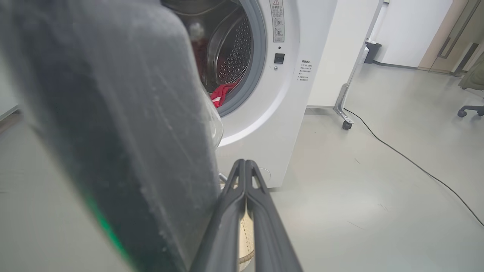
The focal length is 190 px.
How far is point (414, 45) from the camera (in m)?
2.558
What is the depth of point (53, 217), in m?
0.521
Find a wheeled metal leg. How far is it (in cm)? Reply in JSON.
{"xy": [348, 122], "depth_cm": 107.1}
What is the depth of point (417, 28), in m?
2.432
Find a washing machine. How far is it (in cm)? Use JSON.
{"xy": [258, 38], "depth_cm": 35.5}
